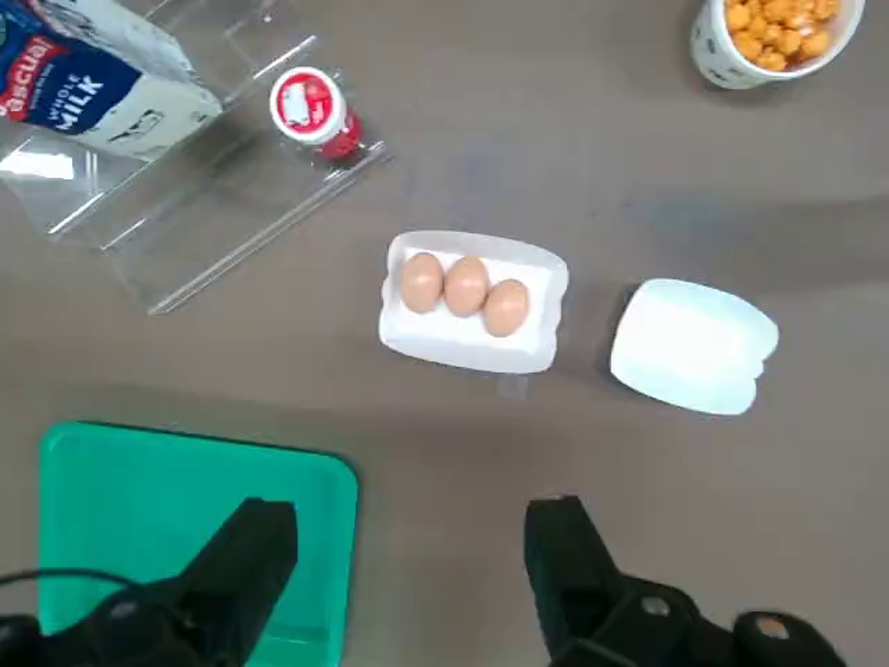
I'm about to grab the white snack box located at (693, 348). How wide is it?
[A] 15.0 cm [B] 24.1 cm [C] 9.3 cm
[A] 15.0 cm

